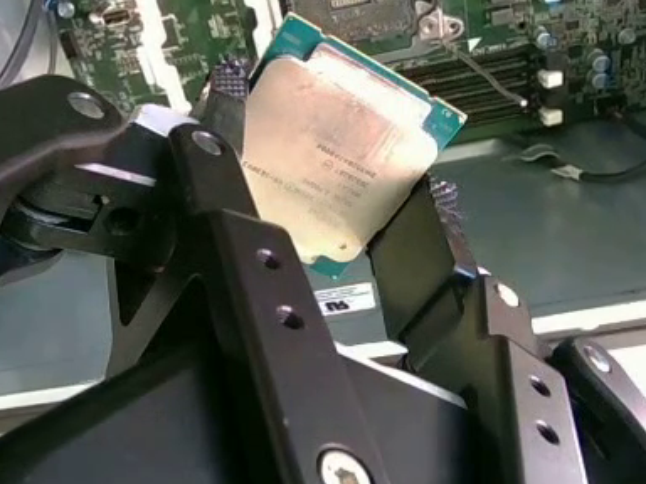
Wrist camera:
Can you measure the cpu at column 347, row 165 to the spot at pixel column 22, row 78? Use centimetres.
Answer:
26.6
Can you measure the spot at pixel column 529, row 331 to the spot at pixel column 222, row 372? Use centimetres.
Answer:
6.1
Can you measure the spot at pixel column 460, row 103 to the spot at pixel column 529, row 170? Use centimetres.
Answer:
4.8
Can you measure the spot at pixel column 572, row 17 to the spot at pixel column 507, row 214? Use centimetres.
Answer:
10.2
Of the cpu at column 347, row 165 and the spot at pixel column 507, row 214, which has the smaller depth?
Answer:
cpu at column 347, row 165
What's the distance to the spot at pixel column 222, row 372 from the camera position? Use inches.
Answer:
3.0
